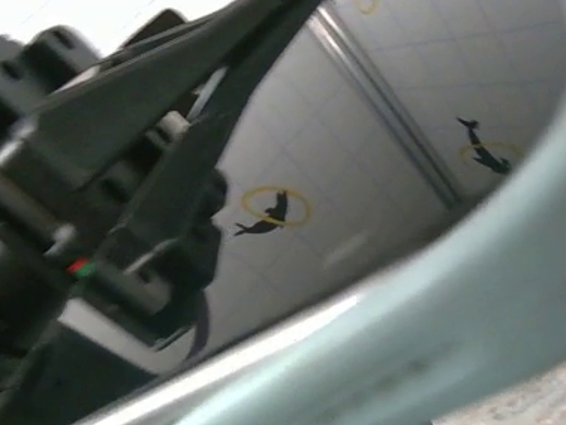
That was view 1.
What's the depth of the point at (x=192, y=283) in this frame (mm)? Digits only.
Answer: 156
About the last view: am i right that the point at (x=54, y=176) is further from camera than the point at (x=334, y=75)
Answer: No
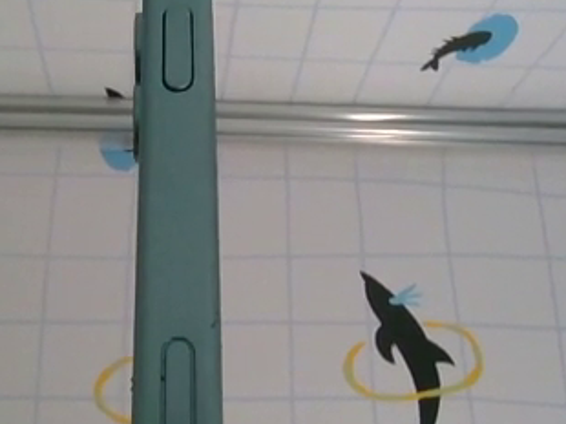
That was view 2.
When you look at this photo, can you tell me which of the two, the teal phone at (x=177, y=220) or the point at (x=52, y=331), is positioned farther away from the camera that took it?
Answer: point at (x=52, y=331)
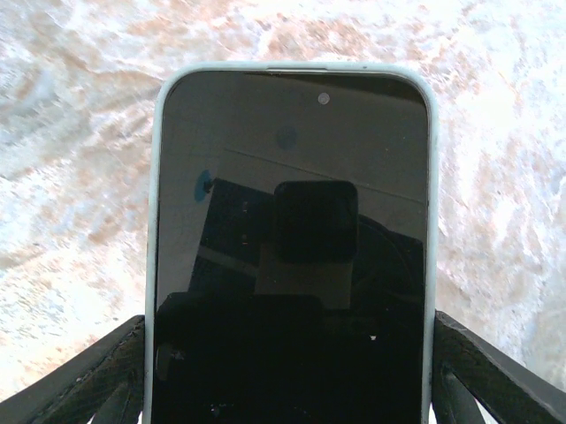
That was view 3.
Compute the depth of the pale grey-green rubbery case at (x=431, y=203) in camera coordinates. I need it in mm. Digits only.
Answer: 87
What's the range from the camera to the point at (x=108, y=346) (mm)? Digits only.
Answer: 74
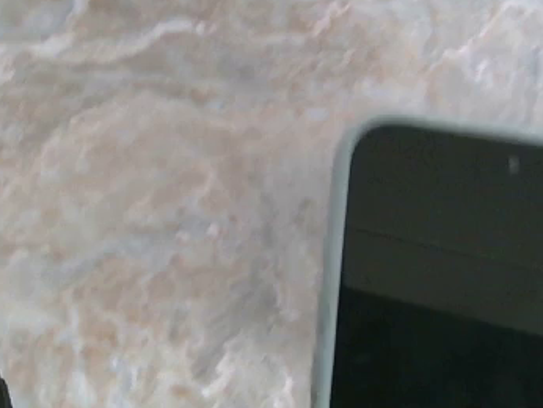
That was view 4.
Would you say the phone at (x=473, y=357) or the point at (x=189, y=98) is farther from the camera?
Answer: point at (x=189, y=98)
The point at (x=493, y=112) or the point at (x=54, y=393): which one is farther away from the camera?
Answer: point at (x=493, y=112)
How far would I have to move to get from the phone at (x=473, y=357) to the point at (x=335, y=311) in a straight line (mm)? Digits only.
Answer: 36
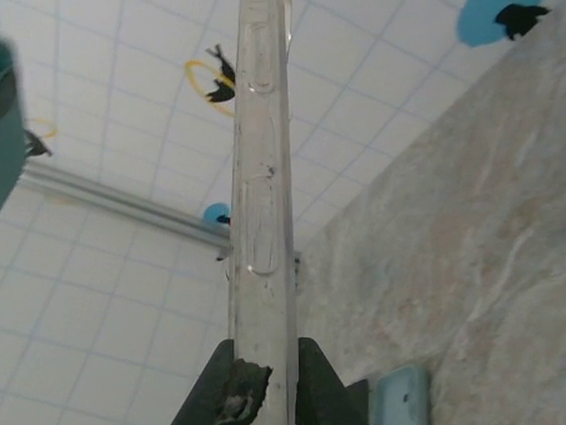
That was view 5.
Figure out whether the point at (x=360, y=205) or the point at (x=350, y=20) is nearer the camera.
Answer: point at (x=350, y=20)
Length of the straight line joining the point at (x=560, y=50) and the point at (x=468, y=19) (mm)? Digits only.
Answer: 98
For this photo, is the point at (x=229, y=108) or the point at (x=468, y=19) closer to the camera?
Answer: point at (x=468, y=19)
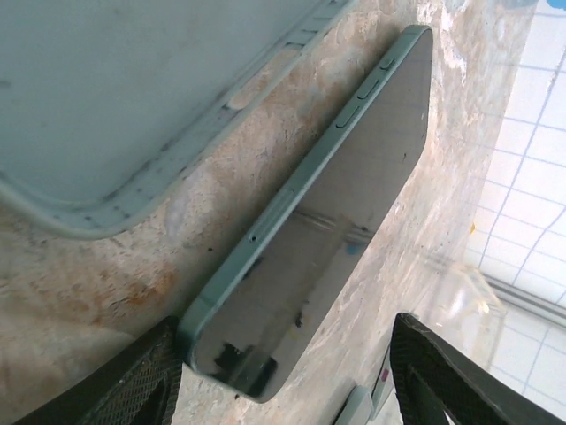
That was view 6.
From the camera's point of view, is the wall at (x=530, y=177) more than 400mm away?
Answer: Yes
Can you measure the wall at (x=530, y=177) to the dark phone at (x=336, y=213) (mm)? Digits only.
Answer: 527
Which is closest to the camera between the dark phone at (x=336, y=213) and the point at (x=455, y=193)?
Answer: dark phone at (x=336, y=213)
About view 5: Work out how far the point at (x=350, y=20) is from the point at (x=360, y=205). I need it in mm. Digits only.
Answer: 274
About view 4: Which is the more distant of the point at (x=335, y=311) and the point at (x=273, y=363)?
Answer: point at (x=273, y=363)
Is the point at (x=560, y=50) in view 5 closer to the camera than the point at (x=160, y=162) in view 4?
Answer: No
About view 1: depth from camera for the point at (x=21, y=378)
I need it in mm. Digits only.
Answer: 185
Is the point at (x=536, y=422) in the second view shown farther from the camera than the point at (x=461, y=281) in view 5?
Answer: Yes
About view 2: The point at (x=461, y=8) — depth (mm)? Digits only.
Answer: 671
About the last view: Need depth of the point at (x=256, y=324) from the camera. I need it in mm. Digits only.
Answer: 109
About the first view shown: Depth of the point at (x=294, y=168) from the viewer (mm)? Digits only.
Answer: 763
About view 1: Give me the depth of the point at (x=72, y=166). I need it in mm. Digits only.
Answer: 139
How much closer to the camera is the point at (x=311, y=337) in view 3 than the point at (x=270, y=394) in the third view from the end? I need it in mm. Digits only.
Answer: 198
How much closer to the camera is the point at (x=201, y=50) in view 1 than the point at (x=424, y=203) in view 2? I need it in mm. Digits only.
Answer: 654
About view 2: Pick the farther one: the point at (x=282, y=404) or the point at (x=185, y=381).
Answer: point at (x=282, y=404)
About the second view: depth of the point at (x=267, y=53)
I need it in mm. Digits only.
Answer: 706
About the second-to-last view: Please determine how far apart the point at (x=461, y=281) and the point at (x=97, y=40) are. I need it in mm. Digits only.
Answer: 473
